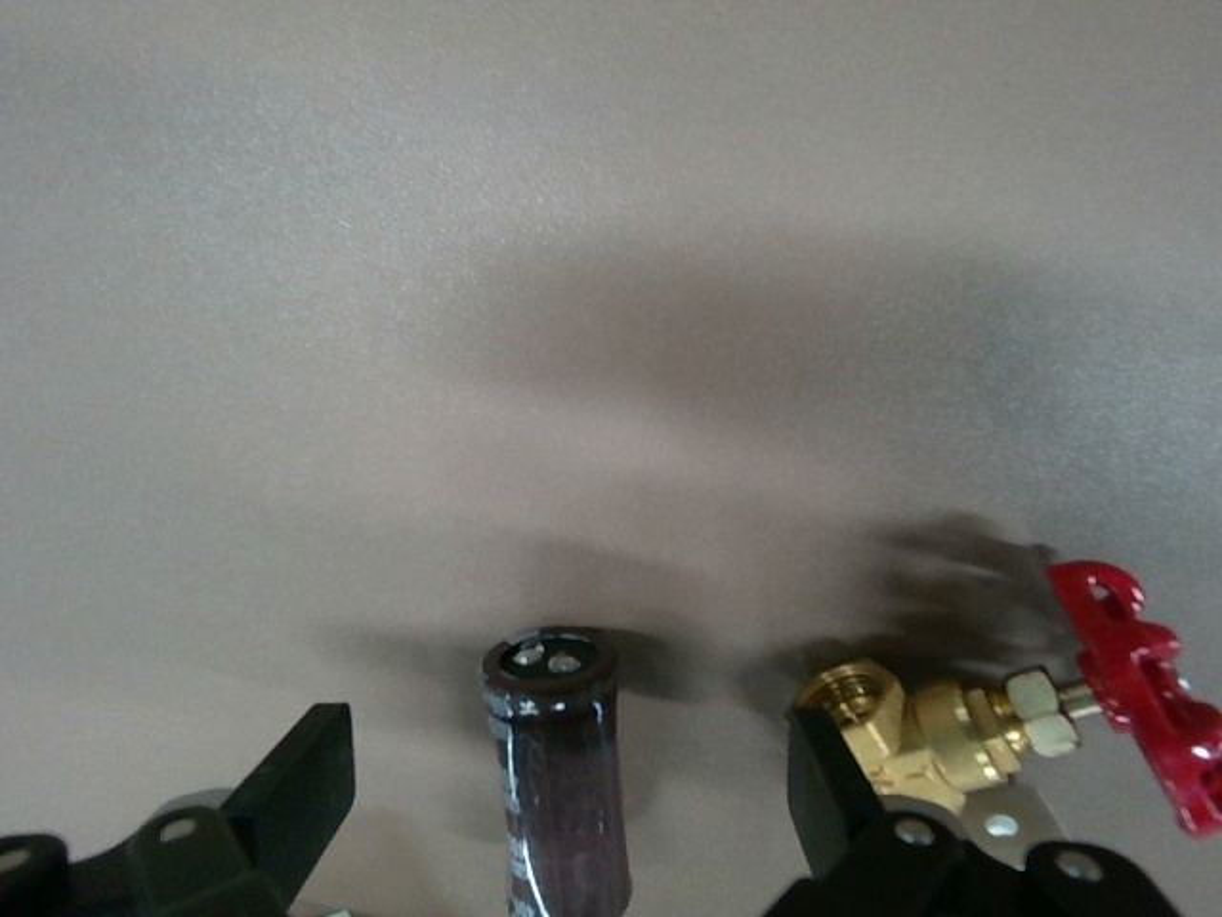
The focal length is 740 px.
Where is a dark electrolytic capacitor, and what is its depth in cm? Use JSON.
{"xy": [560, 767], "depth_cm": 15.1}
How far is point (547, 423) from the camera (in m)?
0.163
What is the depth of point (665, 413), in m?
0.161
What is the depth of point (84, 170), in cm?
15.6
